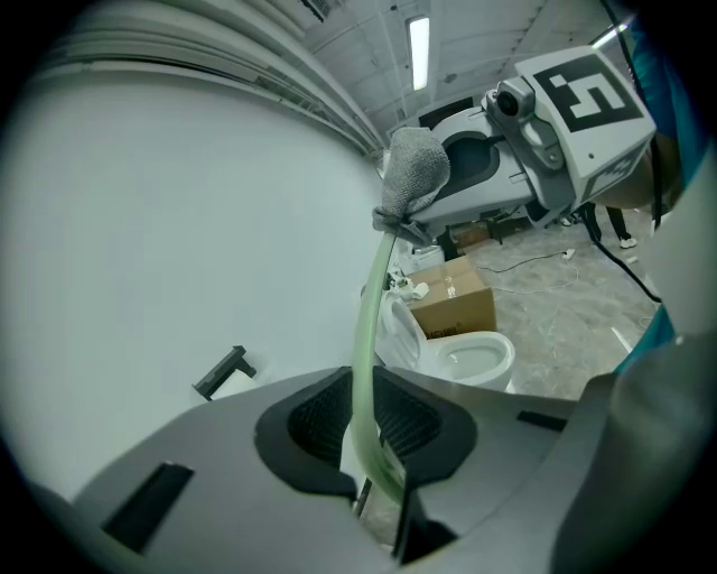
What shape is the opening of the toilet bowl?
Roughly oval
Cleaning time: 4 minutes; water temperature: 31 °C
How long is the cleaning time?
4 minutes
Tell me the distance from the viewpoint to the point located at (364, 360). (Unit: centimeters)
From the look of it, the point located at (364, 360) is 10.7 centimetres from the camera.
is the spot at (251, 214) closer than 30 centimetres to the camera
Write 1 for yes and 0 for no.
0
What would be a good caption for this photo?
Two grippers hold a pale green stick with a fuzzy grey end near a white toilet.
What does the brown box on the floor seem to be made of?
It seems to be made of cardboard.
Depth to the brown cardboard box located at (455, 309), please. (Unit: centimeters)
From the look of it, the brown cardboard box located at (455, 309) is 89.8 centimetres from the camera.
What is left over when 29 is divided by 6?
The remainder is 5, because 6 times 4 is 24 and 29 minus 24 is 5.
